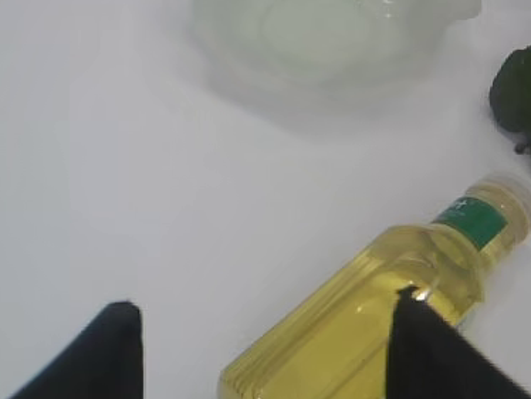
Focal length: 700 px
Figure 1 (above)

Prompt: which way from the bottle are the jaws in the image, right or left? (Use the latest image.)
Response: left

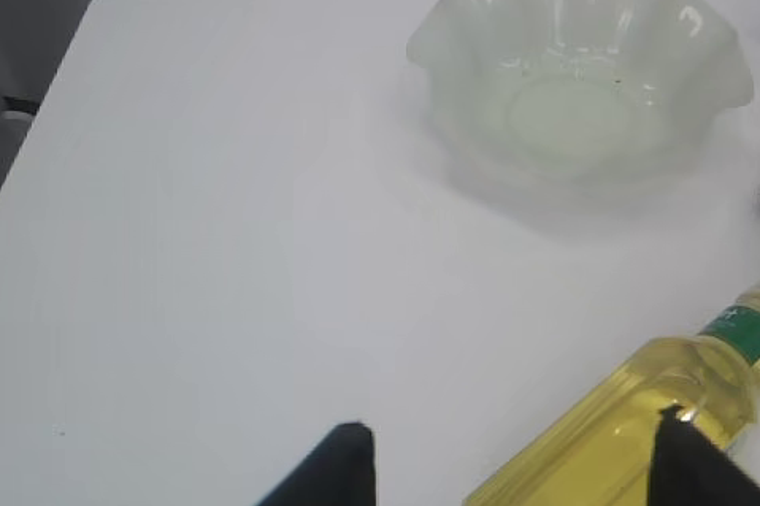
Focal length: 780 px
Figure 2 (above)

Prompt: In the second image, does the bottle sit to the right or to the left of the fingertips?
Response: right

